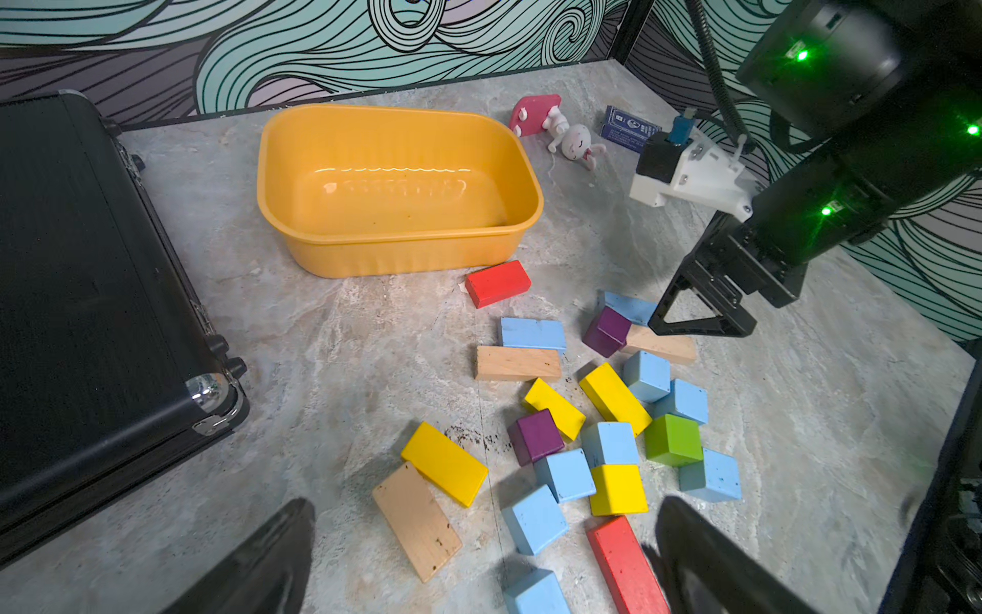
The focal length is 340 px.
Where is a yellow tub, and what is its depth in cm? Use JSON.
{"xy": [390, 190], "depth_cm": 38.3}
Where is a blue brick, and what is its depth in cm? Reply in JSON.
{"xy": [533, 519], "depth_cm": 22.8}
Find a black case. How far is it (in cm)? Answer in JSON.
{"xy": [110, 344], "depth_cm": 19.5}
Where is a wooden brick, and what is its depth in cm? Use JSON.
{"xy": [427, 538], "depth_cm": 21.1}
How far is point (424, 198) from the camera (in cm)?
38.7
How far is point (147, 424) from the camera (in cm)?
18.2
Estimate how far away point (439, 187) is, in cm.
40.1
